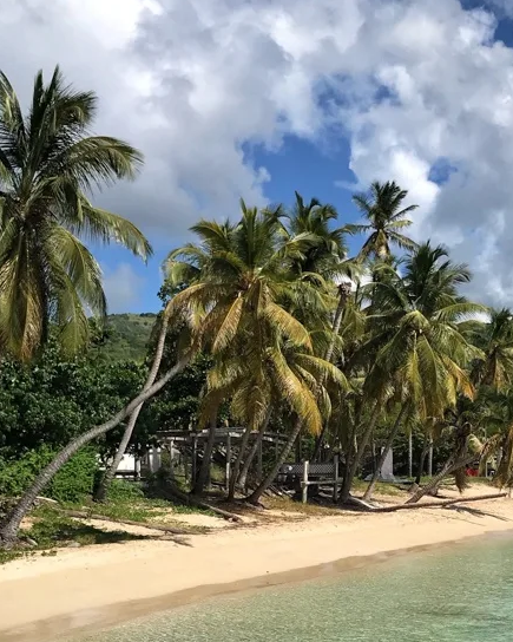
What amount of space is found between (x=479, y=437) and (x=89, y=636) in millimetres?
27847

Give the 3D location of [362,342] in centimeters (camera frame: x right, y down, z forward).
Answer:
(387, 80, 3148)

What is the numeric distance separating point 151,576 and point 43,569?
2113 mm

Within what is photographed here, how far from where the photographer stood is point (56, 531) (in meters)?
19.7

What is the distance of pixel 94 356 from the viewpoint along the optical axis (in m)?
26.4

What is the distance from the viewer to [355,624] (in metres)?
13.7

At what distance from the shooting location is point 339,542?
2330cm

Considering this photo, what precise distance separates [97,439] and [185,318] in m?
6.53

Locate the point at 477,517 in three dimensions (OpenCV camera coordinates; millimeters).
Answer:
(8252, 7338, 31601)

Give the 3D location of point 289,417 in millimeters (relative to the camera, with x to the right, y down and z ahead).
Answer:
(1258, 3656, 32759)

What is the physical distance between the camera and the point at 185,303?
71.1 feet

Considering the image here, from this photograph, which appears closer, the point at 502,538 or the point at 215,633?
the point at 215,633

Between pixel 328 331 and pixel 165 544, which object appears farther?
pixel 328 331

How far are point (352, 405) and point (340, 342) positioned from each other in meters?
3.36

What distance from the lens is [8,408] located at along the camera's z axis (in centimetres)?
2206

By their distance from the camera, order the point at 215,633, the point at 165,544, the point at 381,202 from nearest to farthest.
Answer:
the point at 215,633 → the point at 165,544 → the point at 381,202

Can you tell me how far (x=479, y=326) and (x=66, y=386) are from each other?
18.6m

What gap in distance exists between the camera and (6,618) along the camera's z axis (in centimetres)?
1303

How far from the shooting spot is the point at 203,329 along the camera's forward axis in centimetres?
2159

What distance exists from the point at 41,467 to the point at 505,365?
22366mm

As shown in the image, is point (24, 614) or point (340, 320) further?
point (340, 320)

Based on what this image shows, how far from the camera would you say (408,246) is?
34179 mm

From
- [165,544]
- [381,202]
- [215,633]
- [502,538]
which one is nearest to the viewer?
[215,633]
